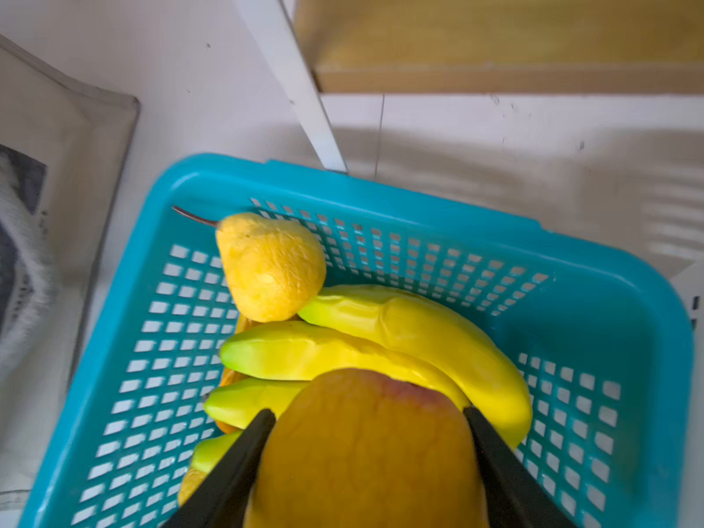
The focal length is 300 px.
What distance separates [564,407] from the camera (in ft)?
0.492

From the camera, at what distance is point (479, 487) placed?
73mm

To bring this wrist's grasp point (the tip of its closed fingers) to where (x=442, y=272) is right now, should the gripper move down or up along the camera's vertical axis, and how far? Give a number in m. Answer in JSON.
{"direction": "up", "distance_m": 0.044}

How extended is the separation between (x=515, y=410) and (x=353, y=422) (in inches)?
4.76

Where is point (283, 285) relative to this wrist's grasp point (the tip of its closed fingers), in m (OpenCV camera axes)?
(-0.040, -0.038, 0.061)

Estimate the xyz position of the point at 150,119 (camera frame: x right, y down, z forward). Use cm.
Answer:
(-20.6, -14.0, 31.4)

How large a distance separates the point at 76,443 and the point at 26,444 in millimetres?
190

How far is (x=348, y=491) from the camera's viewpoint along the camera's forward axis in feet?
0.215

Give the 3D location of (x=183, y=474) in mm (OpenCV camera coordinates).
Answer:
(-117, 138, 218)

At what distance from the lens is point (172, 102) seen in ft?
1.024

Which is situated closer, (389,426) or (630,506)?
(389,426)

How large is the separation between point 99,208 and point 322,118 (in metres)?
0.296

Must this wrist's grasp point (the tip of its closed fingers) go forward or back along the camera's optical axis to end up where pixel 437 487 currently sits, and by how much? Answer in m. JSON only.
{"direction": "back", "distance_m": 0.029}

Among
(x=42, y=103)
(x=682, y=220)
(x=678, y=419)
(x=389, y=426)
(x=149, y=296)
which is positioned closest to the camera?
(x=389, y=426)

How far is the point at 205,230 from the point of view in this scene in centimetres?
19.1

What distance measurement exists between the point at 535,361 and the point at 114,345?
0.783 ft

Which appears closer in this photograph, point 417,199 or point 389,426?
point 389,426

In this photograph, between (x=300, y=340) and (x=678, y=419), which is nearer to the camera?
(x=678, y=419)

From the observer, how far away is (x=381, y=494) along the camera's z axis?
0.213 ft

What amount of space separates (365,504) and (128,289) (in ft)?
0.522

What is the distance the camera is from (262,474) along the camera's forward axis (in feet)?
0.244

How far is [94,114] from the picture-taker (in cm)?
29.5

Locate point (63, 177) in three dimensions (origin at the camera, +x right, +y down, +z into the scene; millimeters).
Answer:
(-251, -71, 272)

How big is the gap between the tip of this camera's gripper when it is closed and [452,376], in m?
0.085

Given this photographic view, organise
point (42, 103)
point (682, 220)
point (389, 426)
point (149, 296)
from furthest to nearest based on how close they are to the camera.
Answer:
point (42, 103)
point (682, 220)
point (149, 296)
point (389, 426)

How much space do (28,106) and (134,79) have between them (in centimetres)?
10.7

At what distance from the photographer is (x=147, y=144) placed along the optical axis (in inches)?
12.17
